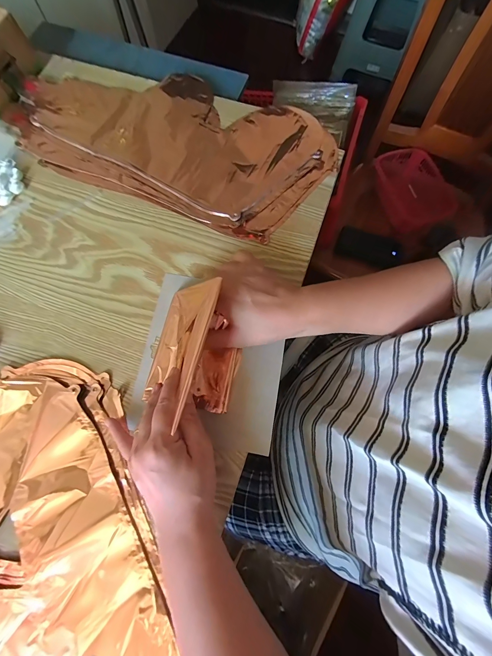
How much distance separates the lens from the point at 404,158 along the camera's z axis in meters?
0.805

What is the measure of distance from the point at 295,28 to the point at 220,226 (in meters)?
2.003

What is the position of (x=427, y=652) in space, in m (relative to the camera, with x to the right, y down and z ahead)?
(0.109, 0.195, 0.174)

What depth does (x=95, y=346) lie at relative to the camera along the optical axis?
35.2 centimetres

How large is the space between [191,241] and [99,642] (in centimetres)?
43.4

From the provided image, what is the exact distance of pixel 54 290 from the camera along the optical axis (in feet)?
1.224

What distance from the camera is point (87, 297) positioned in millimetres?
370

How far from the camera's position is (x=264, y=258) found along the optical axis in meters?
0.379

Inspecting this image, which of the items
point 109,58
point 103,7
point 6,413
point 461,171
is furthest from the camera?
point 103,7

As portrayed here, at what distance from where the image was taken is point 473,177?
31.49 inches

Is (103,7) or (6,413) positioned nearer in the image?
(6,413)

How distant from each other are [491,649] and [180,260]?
1.317ft

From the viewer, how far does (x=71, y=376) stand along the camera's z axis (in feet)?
1.114

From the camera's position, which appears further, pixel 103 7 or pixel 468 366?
pixel 103 7

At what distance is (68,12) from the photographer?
3.180ft

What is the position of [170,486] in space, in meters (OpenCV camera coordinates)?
(-0.063, 0.132, 0.241)

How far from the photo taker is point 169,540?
23.5cm

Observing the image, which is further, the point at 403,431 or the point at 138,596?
the point at 138,596

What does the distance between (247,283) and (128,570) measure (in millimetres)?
308

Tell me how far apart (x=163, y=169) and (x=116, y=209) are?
8.8 cm

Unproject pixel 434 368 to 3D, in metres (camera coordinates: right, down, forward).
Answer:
(0.154, 0.033, 0.236)

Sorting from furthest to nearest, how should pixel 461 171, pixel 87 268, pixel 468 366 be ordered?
pixel 461 171 → pixel 87 268 → pixel 468 366

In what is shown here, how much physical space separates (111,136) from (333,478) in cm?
54.4
